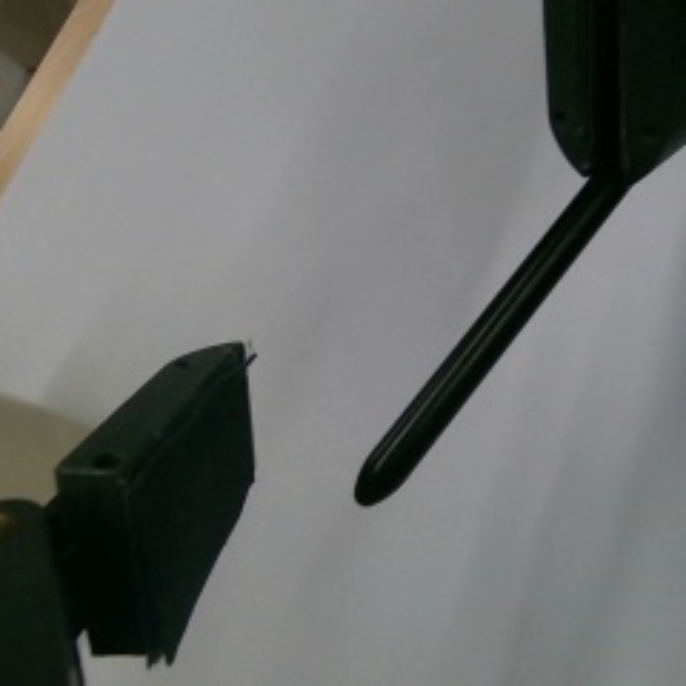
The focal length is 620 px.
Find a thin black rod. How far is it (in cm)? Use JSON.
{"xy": [438, 404], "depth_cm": 10.3}
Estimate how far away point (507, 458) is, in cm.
19.4
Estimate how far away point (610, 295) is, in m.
0.20
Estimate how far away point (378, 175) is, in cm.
26.0
